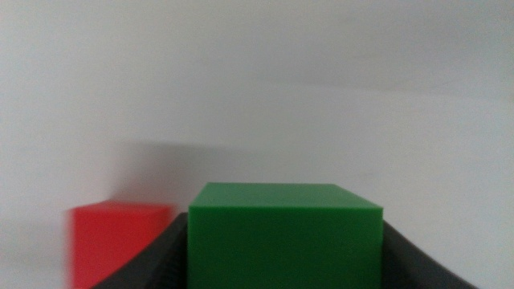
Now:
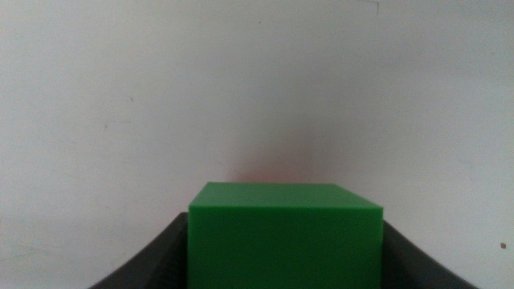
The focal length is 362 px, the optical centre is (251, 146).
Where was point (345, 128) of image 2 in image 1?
[196, 160]
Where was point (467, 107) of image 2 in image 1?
[291, 144]
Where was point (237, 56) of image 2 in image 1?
[117, 107]
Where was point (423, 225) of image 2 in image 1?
hidden
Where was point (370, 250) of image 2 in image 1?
on the gripper
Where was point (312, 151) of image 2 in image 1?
[170, 177]
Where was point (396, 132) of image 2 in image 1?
[235, 162]
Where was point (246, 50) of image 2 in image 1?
[124, 102]
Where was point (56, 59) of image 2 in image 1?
out of view
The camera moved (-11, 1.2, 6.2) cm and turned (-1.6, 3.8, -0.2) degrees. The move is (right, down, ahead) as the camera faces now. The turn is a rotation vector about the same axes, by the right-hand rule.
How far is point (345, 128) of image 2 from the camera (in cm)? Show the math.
Match in image 1: (196, 160)
Lens distortion: small
Corrected for the turn = (196, 160) rotated by (1.6, -3.8, 0.2) degrees = (171, 150)
Parallax in x = 171 − 345 = -174 px
Pixels from centre = 171 − 251 = -80 px
Depth = (focal length × move right − pixels from centre × move ahead) / parallax = (362 × (-11) − (-80) × 6.2) / (-174) = (-3982 − (-496)) / (-174) = -3486 / (-174) = 20.0 cm
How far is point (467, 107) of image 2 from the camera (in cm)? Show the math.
Match in image 1: (291, 144)
Lens distortion: small
Corrected for the turn = (291, 144) rotated by (1.6, -3.8, 0.2) degrees = (267, 134)
Parallax in x = 267 − 467 = -200 px
Pixels from centre = 267 − 251 = 16 px
Depth = (focal length × move right − pixels from centre × move ahead) / parallax = (362 × (-11) − 16 × 6.2) / (-200) = (-3982 − 99.2) / (-200) = -4081.2 / (-200) = 20.4 cm
